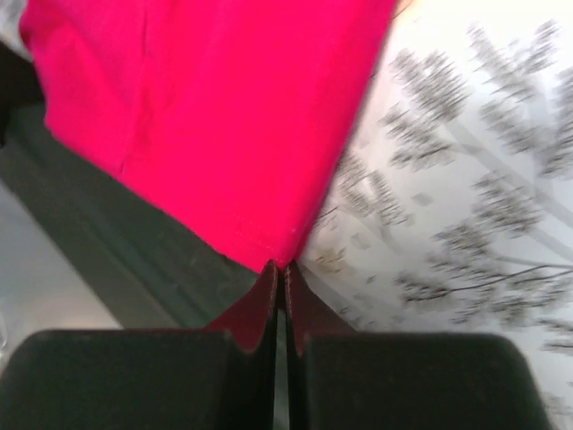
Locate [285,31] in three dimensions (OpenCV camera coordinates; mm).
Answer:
(0, -62, 124)

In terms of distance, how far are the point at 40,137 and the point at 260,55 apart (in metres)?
0.225

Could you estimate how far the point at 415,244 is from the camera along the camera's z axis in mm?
118

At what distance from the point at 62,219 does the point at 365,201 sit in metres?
0.255

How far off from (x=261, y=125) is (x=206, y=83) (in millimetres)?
32

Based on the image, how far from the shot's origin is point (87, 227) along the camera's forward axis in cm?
25.8

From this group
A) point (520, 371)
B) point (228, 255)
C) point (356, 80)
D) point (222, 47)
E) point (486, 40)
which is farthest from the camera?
point (228, 255)

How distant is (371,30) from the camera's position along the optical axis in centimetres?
10.8

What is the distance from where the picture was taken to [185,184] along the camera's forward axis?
6.71 inches

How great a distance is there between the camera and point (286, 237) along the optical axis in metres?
0.142

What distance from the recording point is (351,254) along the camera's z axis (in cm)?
13.3

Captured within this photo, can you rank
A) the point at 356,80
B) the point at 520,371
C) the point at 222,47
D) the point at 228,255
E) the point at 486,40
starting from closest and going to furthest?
the point at 520,371, the point at 486,40, the point at 356,80, the point at 222,47, the point at 228,255

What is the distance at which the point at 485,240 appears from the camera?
0.105 meters

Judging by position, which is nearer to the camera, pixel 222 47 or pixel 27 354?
pixel 27 354

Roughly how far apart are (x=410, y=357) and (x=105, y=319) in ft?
0.973

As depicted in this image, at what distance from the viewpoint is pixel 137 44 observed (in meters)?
0.169

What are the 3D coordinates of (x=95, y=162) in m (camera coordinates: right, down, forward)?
(-0.110, -0.030, 0.207)

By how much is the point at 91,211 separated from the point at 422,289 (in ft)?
0.730

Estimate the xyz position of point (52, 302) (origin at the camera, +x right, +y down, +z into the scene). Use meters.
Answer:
(-0.224, 0.084, 0.342)

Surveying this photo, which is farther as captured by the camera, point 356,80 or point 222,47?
point 222,47

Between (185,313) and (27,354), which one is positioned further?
(185,313)

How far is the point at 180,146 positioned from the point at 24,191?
23.6cm

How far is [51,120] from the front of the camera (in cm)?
21.7
